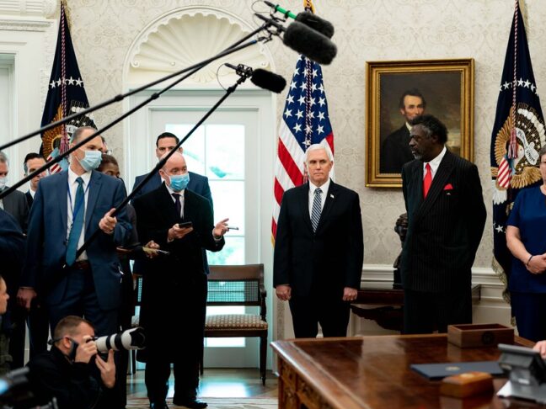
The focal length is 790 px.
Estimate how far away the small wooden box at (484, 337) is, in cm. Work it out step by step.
Edge pixels: (446, 336), (514, 335)
Actual span parallel to the image plane: about 27.6 cm
Span in pixels = sqrt((514 - 446)^2 + (336 - 335)^2) = 68 px
Depth = focal length * actual span / span in pixels = 790 * 27.6 / 68 = 320.6 cm
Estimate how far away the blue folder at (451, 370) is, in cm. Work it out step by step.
Edge pixels: (416, 372), (502, 369)
Actual span parallel to the image plane: about 29.4 cm
Span in pixels = sqrt((502 - 416)^2 + (372 - 369)^2) = 86 px
Depth = focal length * actual span / span in pixels = 790 * 29.4 / 86 = 270.1 cm
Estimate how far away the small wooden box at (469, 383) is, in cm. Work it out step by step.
Edge pixels: (439, 389), (493, 381)
Actual span parallel to the image plane: about 16.2 cm
Span in pixels = sqrt((493 - 439)^2 + (389 - 381)^2) = 55 px
Depth = focal length * actual span / span in pixels = 790 * 16.2 / 55 = 232.7 cm
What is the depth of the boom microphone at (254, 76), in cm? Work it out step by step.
Edge pixels: (224, 64), (286, 85)
Actual span parallel to the image plane: about 22.7 cm
Span in pixels = sqrt((286 - 224)^2 + (85 - 64)^2) = 65 px
Depth = focal length * actual span / span in pixels = 790 * 22.7 / 65 = 275.9 cm
